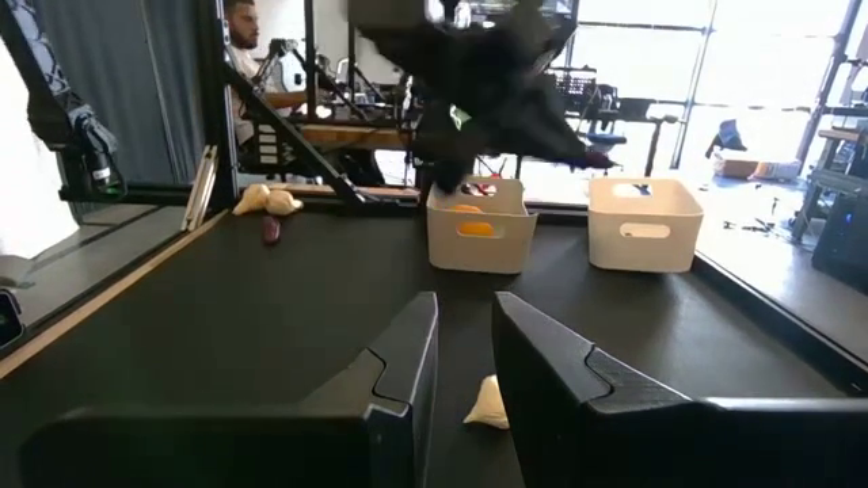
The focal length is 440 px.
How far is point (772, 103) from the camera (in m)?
3.330
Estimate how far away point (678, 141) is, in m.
3.497
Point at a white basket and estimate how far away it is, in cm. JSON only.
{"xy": [465, 252], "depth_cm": 56.2}
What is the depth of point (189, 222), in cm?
68.3
